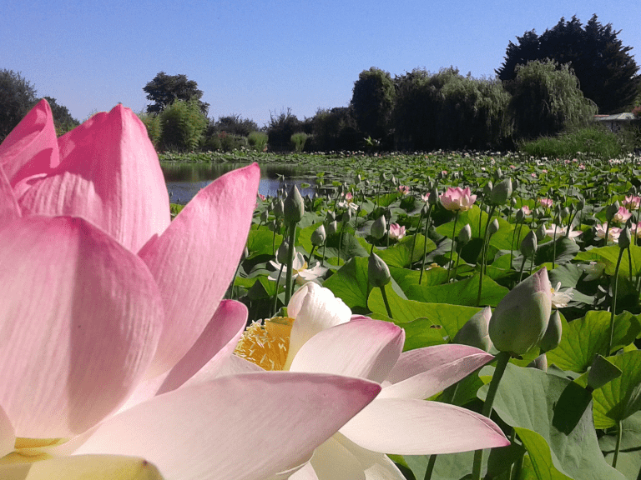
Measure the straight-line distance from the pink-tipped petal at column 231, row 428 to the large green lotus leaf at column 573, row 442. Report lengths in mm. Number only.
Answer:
661
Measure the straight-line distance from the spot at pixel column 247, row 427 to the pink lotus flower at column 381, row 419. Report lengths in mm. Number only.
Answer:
154
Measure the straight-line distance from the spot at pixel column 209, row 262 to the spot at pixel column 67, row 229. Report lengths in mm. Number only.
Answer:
69
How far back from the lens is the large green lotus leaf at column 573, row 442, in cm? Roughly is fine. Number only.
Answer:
87
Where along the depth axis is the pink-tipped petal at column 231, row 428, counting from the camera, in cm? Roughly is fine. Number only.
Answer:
30
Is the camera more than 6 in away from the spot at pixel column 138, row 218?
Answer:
Yes.
